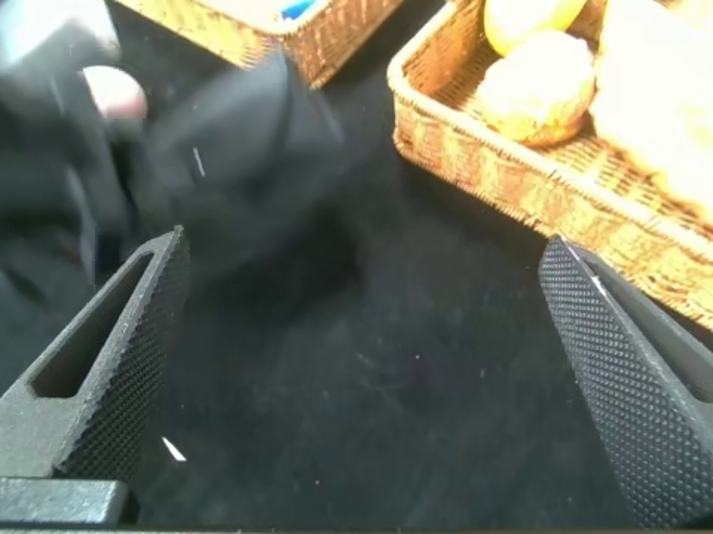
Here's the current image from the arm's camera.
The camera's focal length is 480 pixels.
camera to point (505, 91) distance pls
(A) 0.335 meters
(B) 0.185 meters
(A)
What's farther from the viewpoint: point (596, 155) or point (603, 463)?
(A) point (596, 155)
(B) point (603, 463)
(A)
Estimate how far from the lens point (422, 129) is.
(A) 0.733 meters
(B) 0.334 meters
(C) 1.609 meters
(B)
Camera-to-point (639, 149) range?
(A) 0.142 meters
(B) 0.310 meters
(B)
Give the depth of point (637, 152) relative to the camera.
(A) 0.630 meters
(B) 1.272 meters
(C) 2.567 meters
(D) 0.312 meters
(D)
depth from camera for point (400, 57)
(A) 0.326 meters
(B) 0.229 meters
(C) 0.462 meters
(A)
